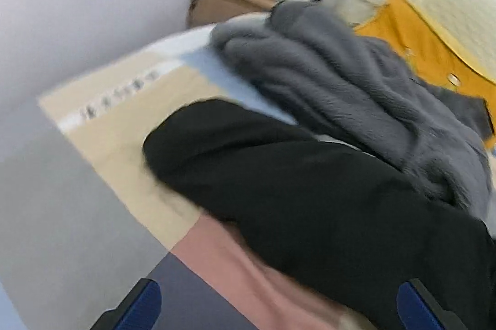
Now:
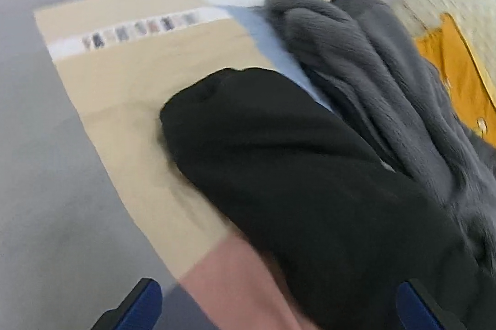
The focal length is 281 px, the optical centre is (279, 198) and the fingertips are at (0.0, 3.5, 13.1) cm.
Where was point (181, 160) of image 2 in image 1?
[161, 175]
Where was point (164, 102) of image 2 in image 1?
[143, 141]
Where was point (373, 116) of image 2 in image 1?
[314, 104]
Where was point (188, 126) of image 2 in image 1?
[162, 152]
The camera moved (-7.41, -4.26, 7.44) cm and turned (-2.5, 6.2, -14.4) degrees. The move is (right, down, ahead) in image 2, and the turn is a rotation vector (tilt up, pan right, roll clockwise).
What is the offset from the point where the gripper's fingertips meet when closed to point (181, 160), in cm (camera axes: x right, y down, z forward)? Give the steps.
In image 1: (161, 175)
Lens distortion: too large to triangulate
Depth ≈ 18.8 cm
Right of the camera ≈ -6.9 cm
Down from the camera ≈ -2.7 cm
Offset = (right, down, depth) - fingertips = (-6.9, -2.7, 18.8) - (0.0, 3.5, 13.1) = (-6.9, -6.2, 5.7) cm
If I closed now, would that point be between the fingertips? no
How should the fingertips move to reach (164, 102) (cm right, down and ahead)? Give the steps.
In image 1: (143, 141)
Lens distortion: too large to triangulate
Depth ≈ 20.9 cm
Right of the camera ≈ -9.6 cm
Down from the camera ≈ -8.0 cm
Offset = (right, down, depth) - fingertips = (-9.6, -8.0, 20.9) - (0.0, 3.5, 13.1) = (-9.6, -11.5, 7.8) cm
If I closed now, would that point be between the fingertips? no
